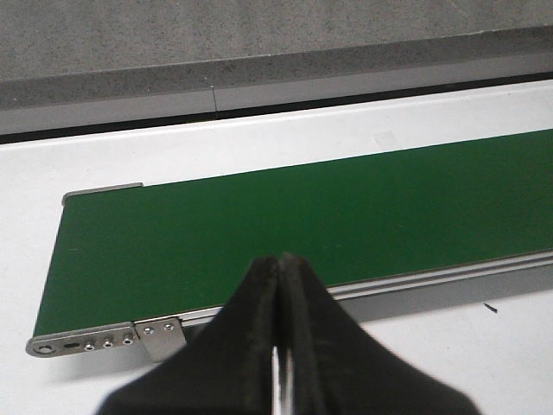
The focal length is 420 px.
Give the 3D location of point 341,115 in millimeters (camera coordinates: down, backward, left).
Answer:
(-106, -619, -94)

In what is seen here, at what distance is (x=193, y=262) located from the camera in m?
0.36

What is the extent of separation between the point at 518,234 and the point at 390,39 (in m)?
0.31

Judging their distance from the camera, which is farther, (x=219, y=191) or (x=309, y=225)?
(x=219, y=191)

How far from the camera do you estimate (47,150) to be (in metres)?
0.58

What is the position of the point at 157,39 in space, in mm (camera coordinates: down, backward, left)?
(-205, -587, 164)

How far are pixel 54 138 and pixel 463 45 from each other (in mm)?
586

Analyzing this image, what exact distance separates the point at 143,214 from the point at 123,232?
0.081ft

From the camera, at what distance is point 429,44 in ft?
1.89

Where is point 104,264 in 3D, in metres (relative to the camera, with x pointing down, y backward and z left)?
(0.066, -0.364, 0.148)

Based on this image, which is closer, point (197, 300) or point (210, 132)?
point (197, 300)

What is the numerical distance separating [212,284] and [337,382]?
0.975 feet

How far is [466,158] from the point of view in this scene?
1.462 ft

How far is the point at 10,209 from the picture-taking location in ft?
1.65

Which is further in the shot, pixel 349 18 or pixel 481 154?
pixel 349 18

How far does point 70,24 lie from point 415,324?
1.983 feet

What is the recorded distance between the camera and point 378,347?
7.3 cm

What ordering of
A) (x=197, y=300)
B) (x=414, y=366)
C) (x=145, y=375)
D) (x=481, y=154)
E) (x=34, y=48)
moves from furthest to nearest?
(x=34, y=48) > (x=481, y=154) > (x=414, y=366) > (x=197, y=300) > (x=145, y=375)

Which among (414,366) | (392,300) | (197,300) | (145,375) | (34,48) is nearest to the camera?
(145,375)

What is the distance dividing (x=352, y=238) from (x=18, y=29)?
0.57 metres

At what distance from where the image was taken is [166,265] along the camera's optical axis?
1.189ft

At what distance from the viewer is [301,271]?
99mm

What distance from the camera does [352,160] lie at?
44.9cm
